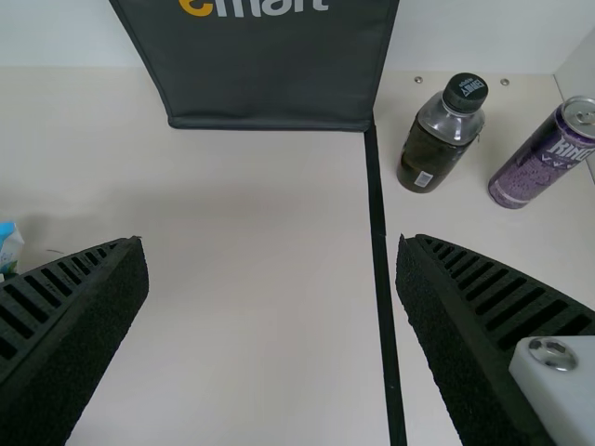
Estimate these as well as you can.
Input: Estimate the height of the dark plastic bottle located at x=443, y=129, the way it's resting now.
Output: roughly 168 millimetres
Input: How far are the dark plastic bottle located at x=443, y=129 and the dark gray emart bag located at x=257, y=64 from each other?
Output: roughly 232 millimetres
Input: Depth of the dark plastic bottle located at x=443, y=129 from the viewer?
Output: roughly 389 millimetres
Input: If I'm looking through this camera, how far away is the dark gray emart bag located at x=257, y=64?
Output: roughly 443 millimetres
